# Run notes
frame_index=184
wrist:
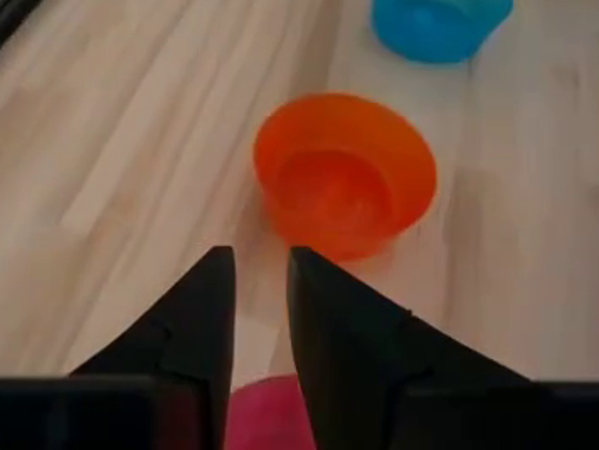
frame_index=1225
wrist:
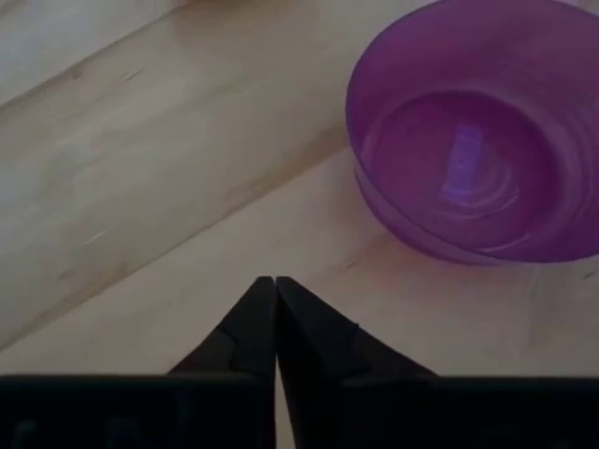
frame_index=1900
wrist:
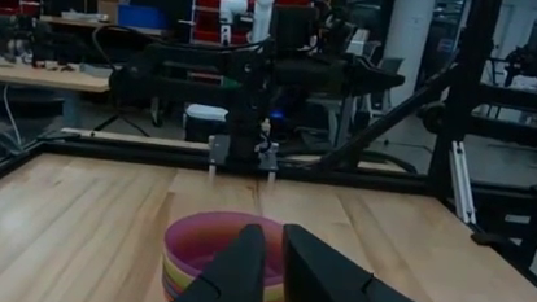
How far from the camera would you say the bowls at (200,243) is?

39.2 cm

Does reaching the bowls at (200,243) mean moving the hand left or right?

left

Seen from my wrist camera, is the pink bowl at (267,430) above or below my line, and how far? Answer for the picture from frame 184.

down: 17.6 cm

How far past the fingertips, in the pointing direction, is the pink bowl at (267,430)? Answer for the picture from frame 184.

13.9 cm

